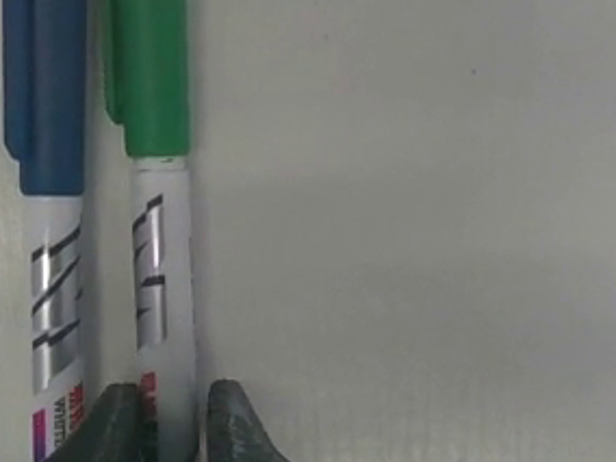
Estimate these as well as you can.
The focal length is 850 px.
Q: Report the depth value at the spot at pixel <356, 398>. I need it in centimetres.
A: 15.7 cm
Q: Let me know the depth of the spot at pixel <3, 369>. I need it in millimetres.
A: 142 mm
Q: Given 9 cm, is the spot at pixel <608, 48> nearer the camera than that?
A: no
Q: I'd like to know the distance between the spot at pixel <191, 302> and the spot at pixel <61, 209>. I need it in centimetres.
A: 2.7 cm
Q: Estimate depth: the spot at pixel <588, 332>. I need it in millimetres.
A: 166 mm
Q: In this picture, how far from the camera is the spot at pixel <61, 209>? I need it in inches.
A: 5.4 in
